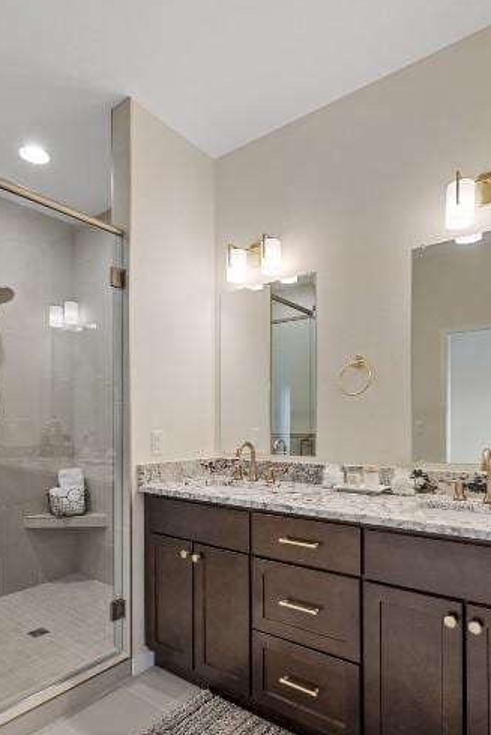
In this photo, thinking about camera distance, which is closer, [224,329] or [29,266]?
[29,266]

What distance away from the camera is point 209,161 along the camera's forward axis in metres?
2.88

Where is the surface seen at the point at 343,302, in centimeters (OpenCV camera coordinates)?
(47, -29, 231)

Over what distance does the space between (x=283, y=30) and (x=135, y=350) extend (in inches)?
56.3

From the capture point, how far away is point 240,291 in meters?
2.69

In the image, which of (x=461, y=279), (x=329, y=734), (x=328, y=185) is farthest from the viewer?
(x=328, y=185)

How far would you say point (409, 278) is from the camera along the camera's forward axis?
213 centimetres

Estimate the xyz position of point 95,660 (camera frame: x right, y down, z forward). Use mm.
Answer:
(-666, 1304, 1891)

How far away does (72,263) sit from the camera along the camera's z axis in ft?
7.03

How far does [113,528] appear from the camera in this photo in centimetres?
210

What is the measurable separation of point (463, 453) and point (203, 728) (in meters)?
1.48

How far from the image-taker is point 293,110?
99.2 inches

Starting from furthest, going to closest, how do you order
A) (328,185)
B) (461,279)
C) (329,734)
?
(328,185), (461,279), (329,734)

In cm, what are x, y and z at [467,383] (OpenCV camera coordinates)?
(90, 8, 193)

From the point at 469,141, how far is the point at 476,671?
196 centimetres

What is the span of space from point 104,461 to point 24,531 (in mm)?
450

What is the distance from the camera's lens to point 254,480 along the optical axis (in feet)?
7.69

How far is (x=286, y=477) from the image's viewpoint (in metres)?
2.33

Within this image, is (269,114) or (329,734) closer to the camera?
(329,734)

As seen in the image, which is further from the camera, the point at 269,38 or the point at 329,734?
the point at 269,38

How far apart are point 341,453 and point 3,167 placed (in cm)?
262

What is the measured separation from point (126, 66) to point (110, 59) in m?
0.07

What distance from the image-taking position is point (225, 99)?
7.99 feet
